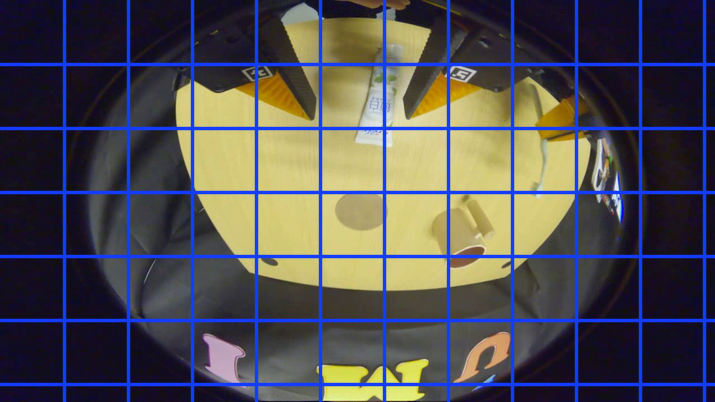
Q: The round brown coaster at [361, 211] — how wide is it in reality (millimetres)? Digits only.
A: 93
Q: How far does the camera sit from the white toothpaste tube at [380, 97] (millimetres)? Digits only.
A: 168
